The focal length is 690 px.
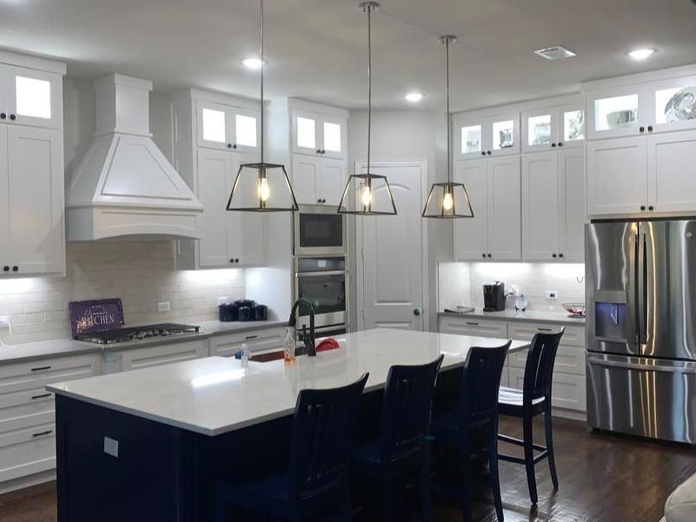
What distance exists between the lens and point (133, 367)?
492 centimetres

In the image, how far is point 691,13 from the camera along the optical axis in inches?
160

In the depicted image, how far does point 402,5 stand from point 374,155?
10.2 ft

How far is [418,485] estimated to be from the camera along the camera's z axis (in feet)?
11.7

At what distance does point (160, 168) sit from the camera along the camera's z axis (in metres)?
5.32

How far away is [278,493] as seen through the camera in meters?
2.71

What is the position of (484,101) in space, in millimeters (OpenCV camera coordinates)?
(1276, -1498, 6524)

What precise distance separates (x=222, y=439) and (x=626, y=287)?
369 cm

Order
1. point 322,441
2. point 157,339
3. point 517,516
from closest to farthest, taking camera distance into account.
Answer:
point 322,441 < point 517,516 < point 157,339

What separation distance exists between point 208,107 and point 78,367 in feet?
7.94

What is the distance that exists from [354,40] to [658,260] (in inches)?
111

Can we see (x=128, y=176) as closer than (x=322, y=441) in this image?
No

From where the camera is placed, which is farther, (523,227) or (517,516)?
(523,227)

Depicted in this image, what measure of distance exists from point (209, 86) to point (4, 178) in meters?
1.81

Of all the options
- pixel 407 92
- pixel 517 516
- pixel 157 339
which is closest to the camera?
pixel 517 516

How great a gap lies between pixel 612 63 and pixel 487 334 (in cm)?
262

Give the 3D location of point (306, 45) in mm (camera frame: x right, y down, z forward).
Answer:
(-275, -1417, 4553)

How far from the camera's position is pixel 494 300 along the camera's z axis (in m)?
6.76

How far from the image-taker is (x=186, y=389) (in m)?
3.20

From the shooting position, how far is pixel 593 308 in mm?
5637

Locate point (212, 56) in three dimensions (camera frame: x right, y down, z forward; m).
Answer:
(-0.94, -1.41, 4.77)

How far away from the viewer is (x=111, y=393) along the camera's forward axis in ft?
10.2
